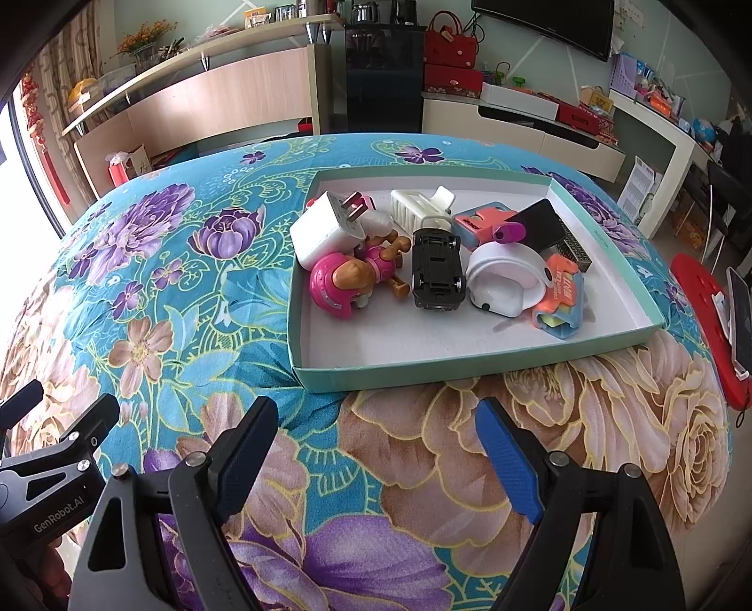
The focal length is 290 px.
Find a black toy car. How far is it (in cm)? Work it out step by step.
Position in the image: (435, 270)
Edges: (411, 269), (462, 269)
Apparent span = 462 − 411 = 51 px
Physical span ≈ 3.5 cm
Distance = focal length × physical span / apparent span = 290 × 3.5 / 51 = 19.9 cm
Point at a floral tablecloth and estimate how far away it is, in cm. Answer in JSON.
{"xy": [197, 301], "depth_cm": 20.8}
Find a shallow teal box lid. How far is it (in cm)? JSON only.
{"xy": [389, 373], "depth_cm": 14.9}
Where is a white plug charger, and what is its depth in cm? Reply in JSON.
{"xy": [319, 232], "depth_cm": 17.9}
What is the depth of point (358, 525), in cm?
12.1
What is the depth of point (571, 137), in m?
1.045
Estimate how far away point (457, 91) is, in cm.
105.9
